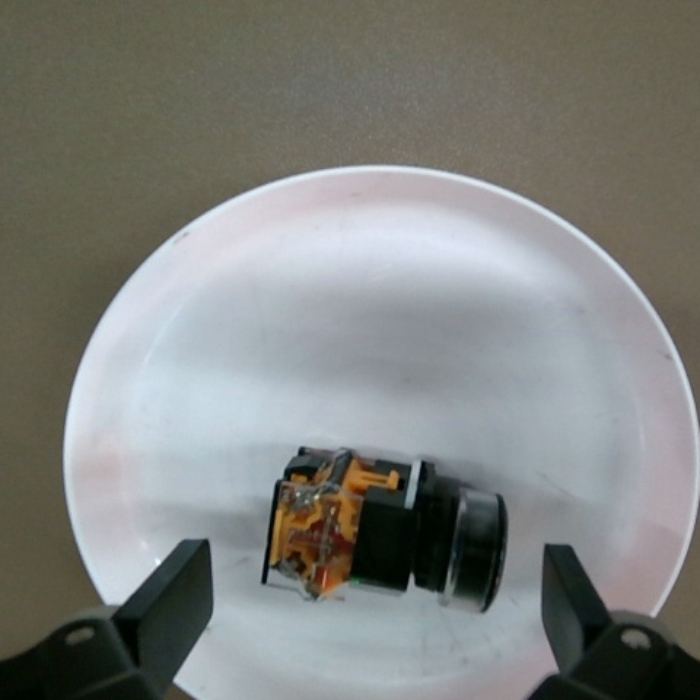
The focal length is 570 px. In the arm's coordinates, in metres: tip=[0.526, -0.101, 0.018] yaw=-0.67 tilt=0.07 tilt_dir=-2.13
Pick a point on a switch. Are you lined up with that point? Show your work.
Switch: pixel (384, 525)
Where the gripper would land: (382, 557)
Offset right in the picture ≈ 0.002 m
Offset up in the picture ≈ 0.014 m
Picture right, in the arm's axes = (cos(yaw), sin(yaw)) = (cos(-0.67), sin(-0.67)) = (0.784, -0.621)
Picture up, in the arm's axes = (-sin(yaw), cos(yaw)) = (0.621, 0.784)
Move = offset right * picture right + offset up * picture up = 0.002 * (0.784, -0.621) + 0.014 * (0.621, 0.784) = (0.010, 0.010) m
Goal = tip + move = (0.526, -0.101) + (0.010, 0.010) = (0.536, -0.091) m
Length of the move = sqrt(0.010^2 + 0.010^2) = 0.014 m
Lined up (within 0.02 m)? 0.014 < 0.02, so yes
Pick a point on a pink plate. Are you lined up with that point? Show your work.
Pink plate: pixel (212, 350)
Where the gripper would land: (382, 557)
Offset right in the picture ≈ -0.049 m
Offset up in the picture ≈ 0.059 m
Picture right, in the arm's axes = (cos(yaw), sin(yaw)) = (cos(-0.67), sin(-0.67)) = (0.784, -0.621)
Picture up, in the arm's axes = (-sin(yaw), cos(yaw)) = (0.621, 0.784)
Move = offset right * picture right + offset up * picture up = -0.049 * (0.784, -0.621) + 0.059 * (0.621, 0.784) = (-0.002, 0.077) m
Goal = tip + move = (0.526, -0.101) + (-0.002, 0.077) = (0.524, -0.024) m
Length of the move = sqrt((-0.002)^2 + 0.077^2) = 0.077 m
Lined up (within 0.02 m)? 0.077 >= 0.02, so no
